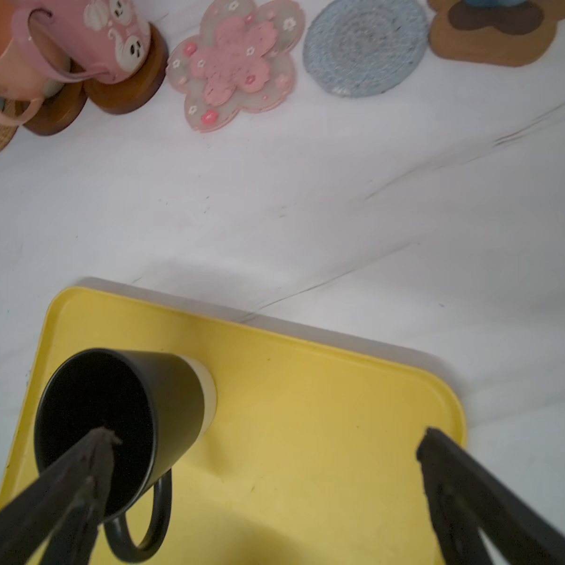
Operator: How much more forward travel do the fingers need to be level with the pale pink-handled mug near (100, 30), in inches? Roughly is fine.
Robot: 12 inches
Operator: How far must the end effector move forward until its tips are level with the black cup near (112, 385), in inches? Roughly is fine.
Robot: 4 inches
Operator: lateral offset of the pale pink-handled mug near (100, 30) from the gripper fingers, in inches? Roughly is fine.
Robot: 6 inches left
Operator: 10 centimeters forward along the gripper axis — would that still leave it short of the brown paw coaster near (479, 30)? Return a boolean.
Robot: true
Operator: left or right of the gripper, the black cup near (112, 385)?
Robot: left
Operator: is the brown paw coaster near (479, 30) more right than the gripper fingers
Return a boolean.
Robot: true
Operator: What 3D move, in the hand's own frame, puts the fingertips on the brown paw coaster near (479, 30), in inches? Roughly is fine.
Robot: 7 inches right, 5 inches up and 10 inches forward
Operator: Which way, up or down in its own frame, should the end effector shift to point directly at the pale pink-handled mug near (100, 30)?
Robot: up
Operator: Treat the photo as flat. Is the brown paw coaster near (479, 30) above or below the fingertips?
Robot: above
